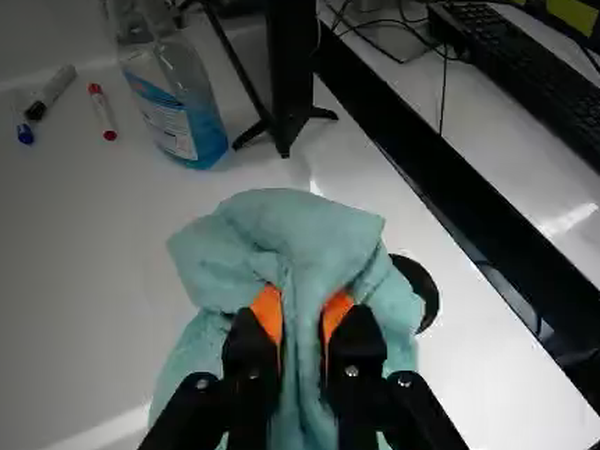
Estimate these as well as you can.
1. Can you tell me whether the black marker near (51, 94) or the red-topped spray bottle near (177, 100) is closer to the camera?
The red-topped spray bottle
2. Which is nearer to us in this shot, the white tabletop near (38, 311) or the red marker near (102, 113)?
The white tabletop
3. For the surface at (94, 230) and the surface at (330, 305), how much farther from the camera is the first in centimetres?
21.4 centimeters
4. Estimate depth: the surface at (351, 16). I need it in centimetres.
61.5 centimeters
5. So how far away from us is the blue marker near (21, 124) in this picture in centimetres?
46.0 centimeters
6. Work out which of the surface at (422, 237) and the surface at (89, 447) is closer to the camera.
The surface at (89, 447)
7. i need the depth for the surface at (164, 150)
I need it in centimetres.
42.4 centimeters
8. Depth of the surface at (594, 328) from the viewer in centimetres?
34.5 centimeters
